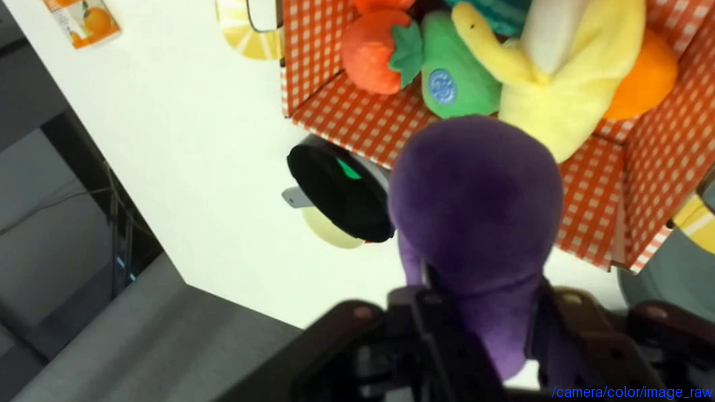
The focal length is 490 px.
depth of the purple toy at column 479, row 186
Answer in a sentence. Judging by eye, the purple toy at column 479, row 186 is 12.5 centimetres from the camera.
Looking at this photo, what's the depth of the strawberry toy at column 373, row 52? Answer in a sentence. Along the camera's viewing axis, the strawberry toy at column 373, row 52 is 31.0 centimetres out.
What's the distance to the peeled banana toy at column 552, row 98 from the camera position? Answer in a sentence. From the viewpoint of this photo, the peeled banana toy at column 552, row 98 is 24.7 centimetres away.
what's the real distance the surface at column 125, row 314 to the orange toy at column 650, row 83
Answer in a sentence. A string stretched from the surface at column 125, row 314 to the orange toy at column 650, row 83 would measure 169.3 centimetres.
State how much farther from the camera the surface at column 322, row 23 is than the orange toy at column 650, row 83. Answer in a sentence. From the viewpoint, the surface at column 322, row 23 is farther than the orange toy at column 650, row 83 by approximately 8.0 centimetres.
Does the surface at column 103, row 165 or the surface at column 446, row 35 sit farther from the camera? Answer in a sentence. When the surface at column 103, row 165 and the surface at column 446, row 35 are compared by camera distance, the farther is the surface at column 103, row 165.
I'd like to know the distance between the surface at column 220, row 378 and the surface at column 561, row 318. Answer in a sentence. The direct distance between the surface at column 220, row 378 and the surface at column 561, row 318 works out to 155.7 centimetres.
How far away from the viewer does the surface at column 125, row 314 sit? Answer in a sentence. The distance between the lens and the surface at column 125, row 314 is 162.7 centimetres.
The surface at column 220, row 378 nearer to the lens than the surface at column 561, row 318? No.
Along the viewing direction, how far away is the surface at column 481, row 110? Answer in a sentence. Looking through the camera, the surface at column 481, row 110 is about 32.9 centimetres away.
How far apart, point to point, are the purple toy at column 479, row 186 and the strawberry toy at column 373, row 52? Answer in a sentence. The segment joining the purple toy at column 479, row 186 and the strawberry toy at column 373, row 52 has a length of 20.6 centimetres.
